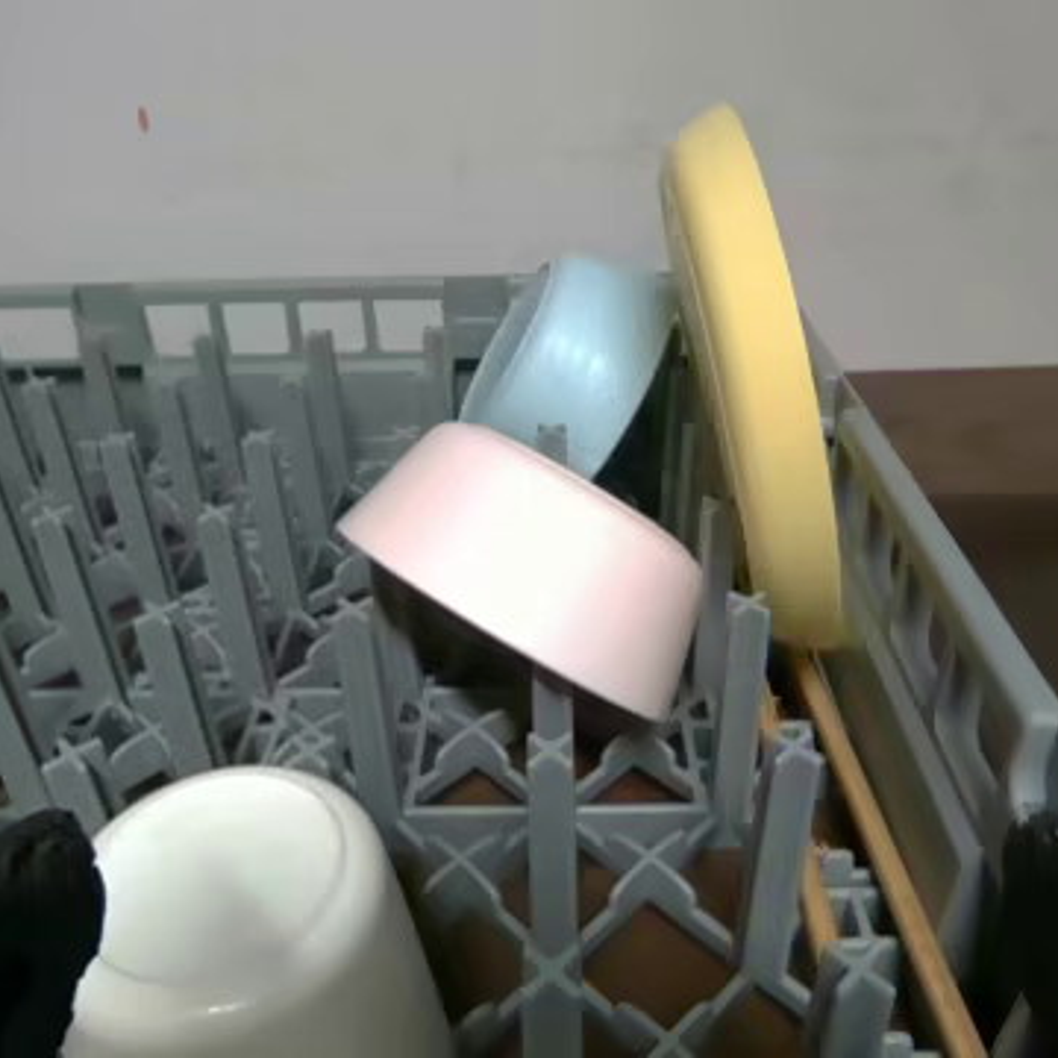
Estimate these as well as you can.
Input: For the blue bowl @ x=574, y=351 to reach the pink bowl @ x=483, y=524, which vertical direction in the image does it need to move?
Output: Down
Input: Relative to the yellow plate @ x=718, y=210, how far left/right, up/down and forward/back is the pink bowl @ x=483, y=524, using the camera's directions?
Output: Left by 64 mm / down by 86 mm / back by 3 mm
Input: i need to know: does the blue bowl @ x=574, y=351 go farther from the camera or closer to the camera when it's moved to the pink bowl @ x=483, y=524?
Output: Closer
